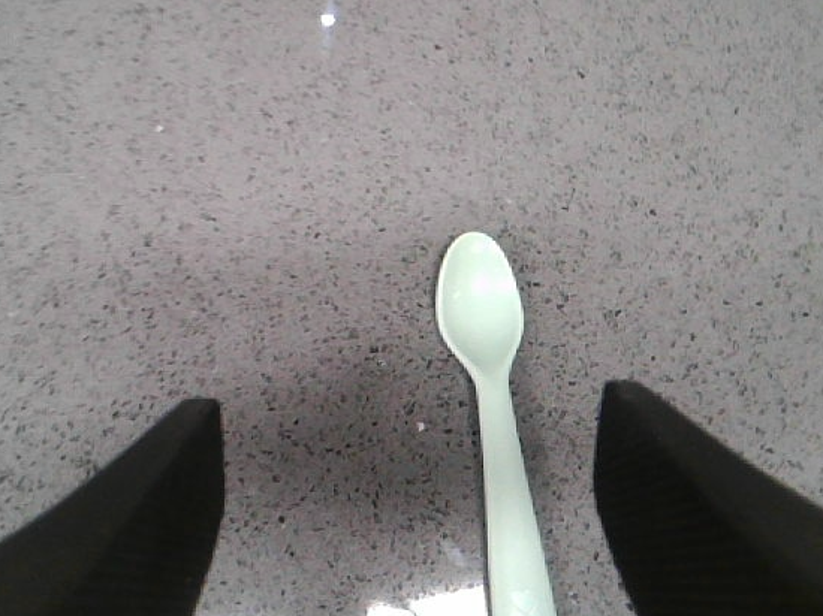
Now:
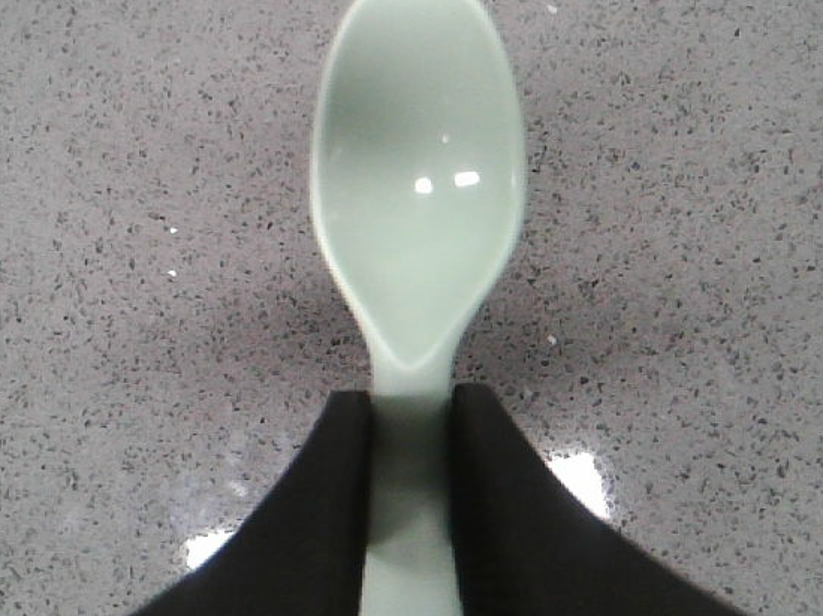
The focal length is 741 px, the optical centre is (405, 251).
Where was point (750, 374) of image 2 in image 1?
[754, 410]
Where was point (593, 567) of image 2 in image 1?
on the gripper
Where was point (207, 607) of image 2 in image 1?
on the gripper
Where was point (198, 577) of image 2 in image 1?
on the gripper
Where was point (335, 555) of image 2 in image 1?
on the gripper
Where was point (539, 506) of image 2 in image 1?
on the gripper
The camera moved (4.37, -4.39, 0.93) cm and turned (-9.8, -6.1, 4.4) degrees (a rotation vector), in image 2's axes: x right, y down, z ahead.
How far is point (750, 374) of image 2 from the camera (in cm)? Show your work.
In image 1: (754, 410)
Lens distortion: small
With the camera's turn undone = (754, 410) rotated by (9.8, 6.1, -4.4) degrees = (855, 255)
Parallax in y = 255 − 374 = -119 px
Pixels from centre = 255 − 251 = 4 px
Depth = (focal length × move down − pixels from centre × move ahead) ÷ parallax = (741 × (-4.39) − 4 × 0.93) ÷ (-119) = (-3252.99 − 3.72) ÷ (-119) = -3256.71 ÷ (-119) = 27.4 cm
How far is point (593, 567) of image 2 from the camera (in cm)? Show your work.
In image 1: it moves with the camera, so can't triangulate
Estimated depth ≈ 7.1 cm
